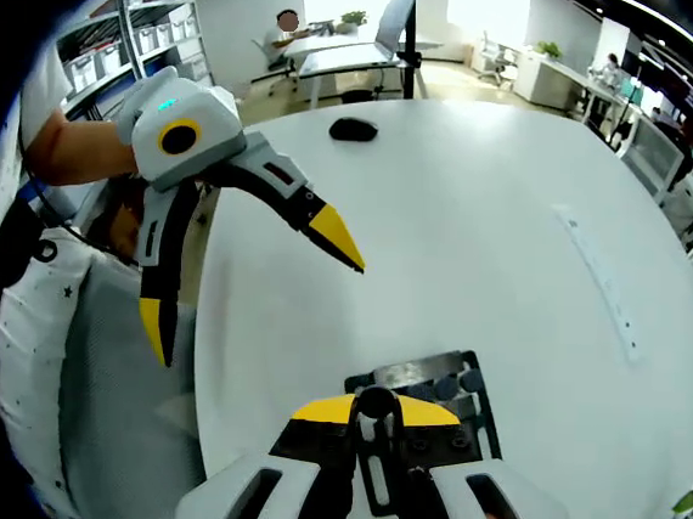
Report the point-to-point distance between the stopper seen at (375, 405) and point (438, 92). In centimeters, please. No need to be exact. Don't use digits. Three hundred twenty centimetres.
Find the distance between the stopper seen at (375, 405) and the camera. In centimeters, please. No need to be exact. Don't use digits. Eleven centimetres.
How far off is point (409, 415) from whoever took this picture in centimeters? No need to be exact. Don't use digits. Eight centimetres.
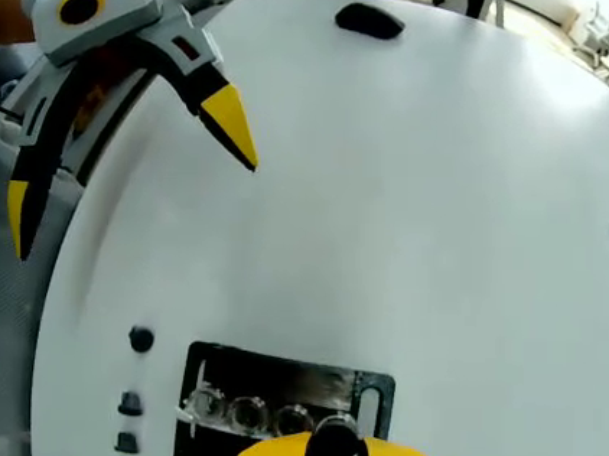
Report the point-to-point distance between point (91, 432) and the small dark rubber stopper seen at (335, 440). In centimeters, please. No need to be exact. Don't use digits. Twenty centimetres.
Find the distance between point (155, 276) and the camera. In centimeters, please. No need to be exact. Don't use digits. Twenty-one centimetres.
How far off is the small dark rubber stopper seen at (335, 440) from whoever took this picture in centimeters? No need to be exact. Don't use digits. Ten centimetres.
